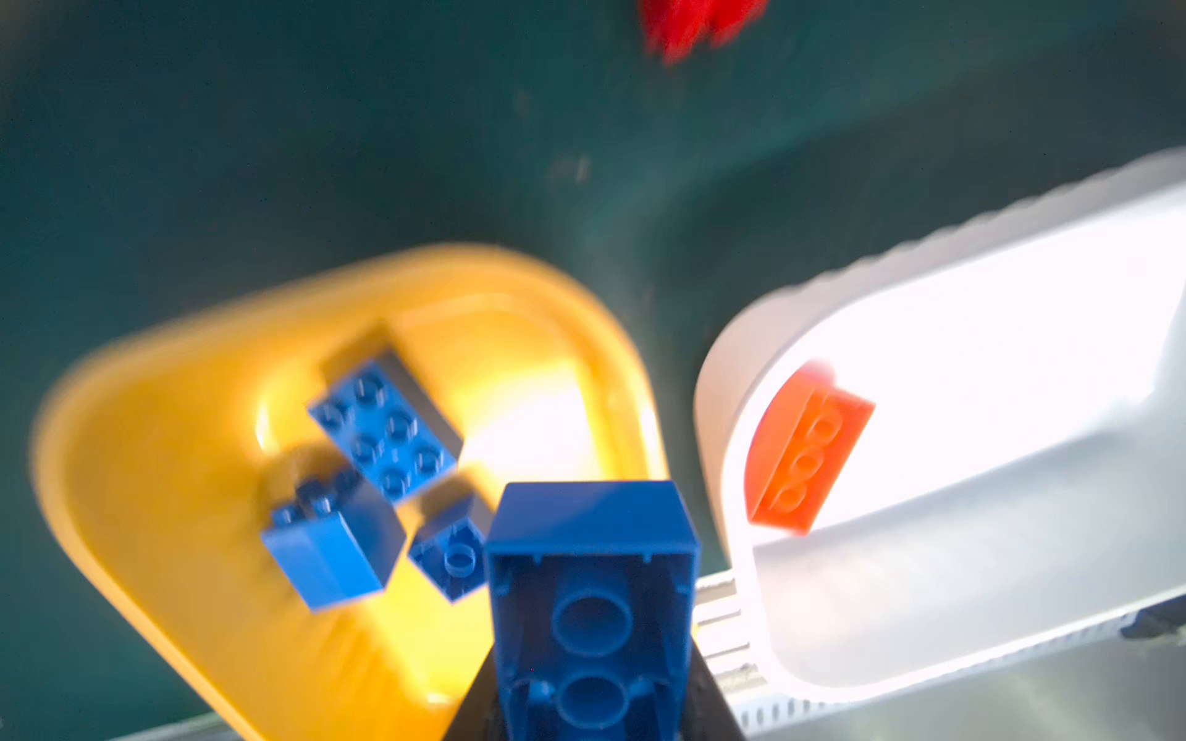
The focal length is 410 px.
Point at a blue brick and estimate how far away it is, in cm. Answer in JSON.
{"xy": [615, 652], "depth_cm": 7.4}
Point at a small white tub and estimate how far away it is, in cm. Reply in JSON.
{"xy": [998, 531], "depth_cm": 20.7}
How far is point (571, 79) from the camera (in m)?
0.14
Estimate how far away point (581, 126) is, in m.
0.14
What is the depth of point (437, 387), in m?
0.17
